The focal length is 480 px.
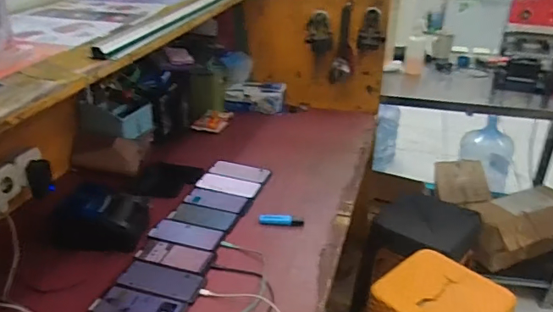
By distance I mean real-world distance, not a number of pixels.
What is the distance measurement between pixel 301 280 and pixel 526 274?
1.440 m

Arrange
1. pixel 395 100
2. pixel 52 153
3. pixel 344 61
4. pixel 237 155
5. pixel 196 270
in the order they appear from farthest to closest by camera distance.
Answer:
pixel 395 100
pixel 344 61
pixel 237 155
pixel 52 153
pixel 196 270

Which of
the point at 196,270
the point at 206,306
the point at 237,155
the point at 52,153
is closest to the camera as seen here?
the point at 206,306

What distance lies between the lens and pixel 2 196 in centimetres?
108.5

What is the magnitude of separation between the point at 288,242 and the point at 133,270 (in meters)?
0.340

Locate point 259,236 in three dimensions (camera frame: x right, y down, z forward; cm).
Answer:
(-3.9, 18.6, 109.3)

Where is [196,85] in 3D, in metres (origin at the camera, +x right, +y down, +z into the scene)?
(-0.280, -0.248, 1.677)

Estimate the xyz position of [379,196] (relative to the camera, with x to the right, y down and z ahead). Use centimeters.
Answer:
(44.2, 17.3, 206.2)

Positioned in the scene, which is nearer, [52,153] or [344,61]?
[52,153]

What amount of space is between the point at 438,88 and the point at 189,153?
1.133 m

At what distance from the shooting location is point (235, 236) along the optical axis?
109.0 cm

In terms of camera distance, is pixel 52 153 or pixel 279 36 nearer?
pixel 52 153

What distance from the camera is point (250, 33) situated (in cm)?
176.4

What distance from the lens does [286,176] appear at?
1350 millimetres

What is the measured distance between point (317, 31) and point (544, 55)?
35.91 inches

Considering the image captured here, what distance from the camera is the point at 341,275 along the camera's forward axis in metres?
1.842

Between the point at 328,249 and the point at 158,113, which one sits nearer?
the point at 328,249

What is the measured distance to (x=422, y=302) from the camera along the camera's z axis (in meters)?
1.246

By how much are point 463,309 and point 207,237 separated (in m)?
0.680

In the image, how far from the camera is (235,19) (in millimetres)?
1742

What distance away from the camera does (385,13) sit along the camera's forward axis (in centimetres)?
160.8

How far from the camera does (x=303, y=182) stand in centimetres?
131.7

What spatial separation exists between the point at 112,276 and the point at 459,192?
5.734 feet
